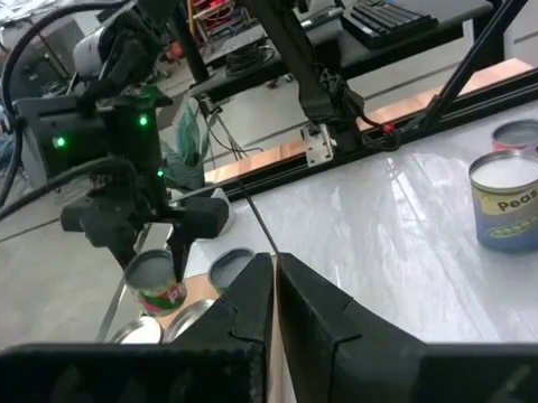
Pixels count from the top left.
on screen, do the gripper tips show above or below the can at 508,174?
In the shot, the gripper tips are below the can at 508,174.

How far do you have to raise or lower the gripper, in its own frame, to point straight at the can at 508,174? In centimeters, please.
The gripper's vertical error to the can at 508,174, expressed in its own frame, is 4.0 cm down.

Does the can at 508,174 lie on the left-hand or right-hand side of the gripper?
From the hand's current position, the can at 508,174 is to the right.

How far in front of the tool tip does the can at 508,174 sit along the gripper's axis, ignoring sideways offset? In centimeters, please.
For the fingertips to be even with the can at 508,174, the arm must advance 26.0 cm.

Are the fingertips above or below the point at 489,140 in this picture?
In the picture, the fingertips are below the point at 489,140.

